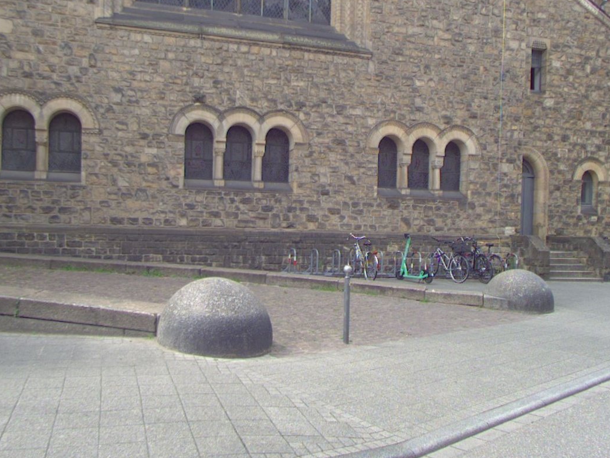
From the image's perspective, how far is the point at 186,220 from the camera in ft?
47.1

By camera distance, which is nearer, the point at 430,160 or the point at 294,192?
the point at 294,192

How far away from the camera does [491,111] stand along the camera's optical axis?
17221mm

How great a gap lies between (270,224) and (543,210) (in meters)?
9.52

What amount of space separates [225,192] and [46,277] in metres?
5.56

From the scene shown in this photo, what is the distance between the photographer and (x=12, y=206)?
1303cm

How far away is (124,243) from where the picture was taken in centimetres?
1376

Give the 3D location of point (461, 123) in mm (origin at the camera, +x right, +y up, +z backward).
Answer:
(4414, 2887, -16804)

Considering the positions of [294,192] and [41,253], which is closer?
[41,253]

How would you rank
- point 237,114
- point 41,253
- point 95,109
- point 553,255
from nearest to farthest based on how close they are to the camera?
point 41,253, point 95,109, point 237,114, point 553,255

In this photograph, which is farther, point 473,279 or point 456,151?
point 456,151

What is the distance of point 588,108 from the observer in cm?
1961

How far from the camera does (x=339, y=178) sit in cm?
1571

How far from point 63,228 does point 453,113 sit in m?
10.9

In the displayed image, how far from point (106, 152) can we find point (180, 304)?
28.4ft

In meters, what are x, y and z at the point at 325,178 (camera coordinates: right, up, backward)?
(0.54, 1.30, -15.58)

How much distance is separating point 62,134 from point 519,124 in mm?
12682

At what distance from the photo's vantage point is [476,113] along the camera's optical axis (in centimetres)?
1698

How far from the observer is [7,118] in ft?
43.9

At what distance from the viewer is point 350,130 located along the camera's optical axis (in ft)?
51.9

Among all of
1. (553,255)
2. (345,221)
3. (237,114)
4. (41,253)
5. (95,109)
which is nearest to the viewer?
(41,253)

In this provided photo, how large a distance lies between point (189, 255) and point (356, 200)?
4.70m

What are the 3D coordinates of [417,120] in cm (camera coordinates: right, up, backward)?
(311, 291, -1643)
